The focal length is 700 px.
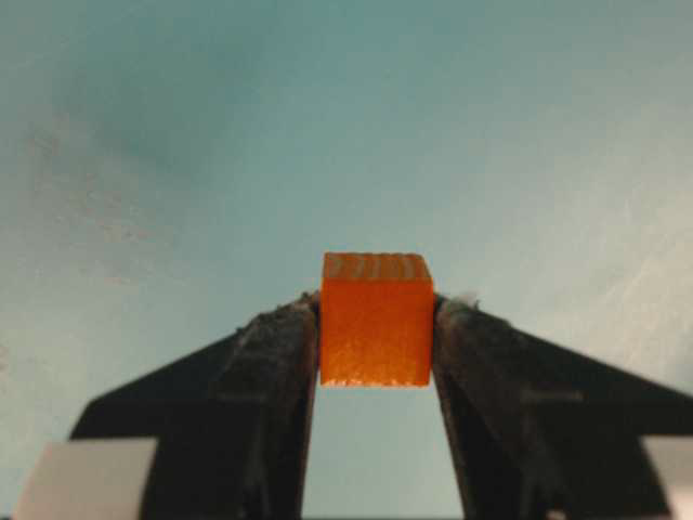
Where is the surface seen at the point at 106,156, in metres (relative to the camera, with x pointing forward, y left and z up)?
(0.337, 0.113, 0.054)

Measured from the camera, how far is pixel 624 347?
341 mm

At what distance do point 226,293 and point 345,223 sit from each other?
69 millimetres

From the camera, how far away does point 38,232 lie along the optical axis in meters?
0.348

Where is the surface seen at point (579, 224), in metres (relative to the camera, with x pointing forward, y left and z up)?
(0.329, -0.111, 0.021)

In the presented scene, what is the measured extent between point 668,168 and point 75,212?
28.1cm

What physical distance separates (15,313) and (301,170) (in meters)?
0.165

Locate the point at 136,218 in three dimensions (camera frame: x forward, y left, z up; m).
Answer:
(0.343, 0.100, 0.025)

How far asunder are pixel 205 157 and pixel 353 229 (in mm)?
78

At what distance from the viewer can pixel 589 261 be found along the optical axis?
33.3cm

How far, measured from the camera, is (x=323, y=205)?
0.336 metres

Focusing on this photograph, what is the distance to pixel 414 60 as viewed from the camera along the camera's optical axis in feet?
1.042

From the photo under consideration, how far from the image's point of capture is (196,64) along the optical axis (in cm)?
32.5

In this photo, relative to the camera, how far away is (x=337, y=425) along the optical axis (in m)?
0.361

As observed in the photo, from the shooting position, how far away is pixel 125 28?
0.324 metres

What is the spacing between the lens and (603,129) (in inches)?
12.53

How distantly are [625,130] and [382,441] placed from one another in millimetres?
190

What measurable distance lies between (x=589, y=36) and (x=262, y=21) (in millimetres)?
146
